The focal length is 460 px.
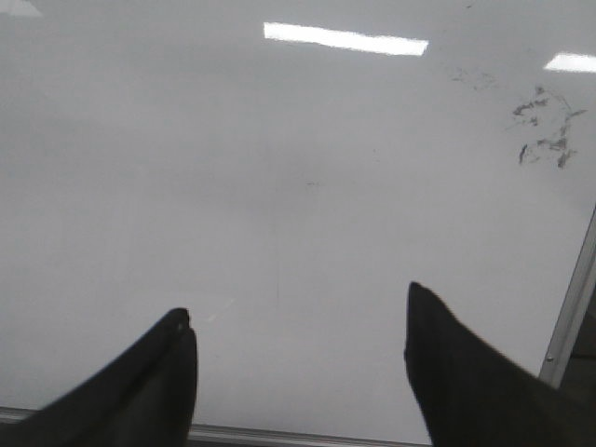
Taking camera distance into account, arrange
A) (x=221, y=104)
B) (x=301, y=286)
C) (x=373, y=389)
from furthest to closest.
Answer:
1. (x=373, y=389)
2. (x=301, y=286)
3. (x=221, y=104)

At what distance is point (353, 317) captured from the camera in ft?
1.29

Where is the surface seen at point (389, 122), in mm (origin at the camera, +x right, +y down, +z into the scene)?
(70, -67, 340)

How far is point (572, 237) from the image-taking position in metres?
0.37

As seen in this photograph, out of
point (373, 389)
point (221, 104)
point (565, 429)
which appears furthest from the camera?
point (373, 389)

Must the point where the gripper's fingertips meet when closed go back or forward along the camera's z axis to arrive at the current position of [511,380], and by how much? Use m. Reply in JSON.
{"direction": "back", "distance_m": 0.039}

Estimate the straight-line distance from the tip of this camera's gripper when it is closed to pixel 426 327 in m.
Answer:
0.03

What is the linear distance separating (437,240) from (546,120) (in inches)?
4.64

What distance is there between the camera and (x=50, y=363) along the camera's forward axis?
0.42m

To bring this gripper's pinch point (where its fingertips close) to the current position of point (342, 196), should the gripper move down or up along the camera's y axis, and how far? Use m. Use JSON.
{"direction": "up", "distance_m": 0.044}

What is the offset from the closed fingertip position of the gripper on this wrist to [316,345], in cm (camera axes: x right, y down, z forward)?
(1.5, 8.4, 28.8)

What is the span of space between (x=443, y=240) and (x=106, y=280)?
0.919ft

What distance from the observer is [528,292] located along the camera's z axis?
1.262 ft

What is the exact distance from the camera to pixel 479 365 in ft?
0.27

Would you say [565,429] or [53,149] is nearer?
[565,429]

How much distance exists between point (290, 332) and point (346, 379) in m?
0.07

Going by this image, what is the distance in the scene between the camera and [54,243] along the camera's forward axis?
375mm

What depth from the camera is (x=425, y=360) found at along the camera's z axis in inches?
4.03

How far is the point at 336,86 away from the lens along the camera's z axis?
13.07 inches

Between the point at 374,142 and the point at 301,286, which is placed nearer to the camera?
the point at 374,142

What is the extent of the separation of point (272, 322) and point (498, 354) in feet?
1.06

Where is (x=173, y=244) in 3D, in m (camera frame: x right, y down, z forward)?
(-0.099, 0.026, 0.374)

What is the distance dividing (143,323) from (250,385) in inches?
4.38

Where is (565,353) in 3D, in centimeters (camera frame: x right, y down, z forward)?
(23.3, 12.1, 39.9)

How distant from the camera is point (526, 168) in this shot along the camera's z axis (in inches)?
13.80

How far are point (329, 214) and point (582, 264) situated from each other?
21.0 cm
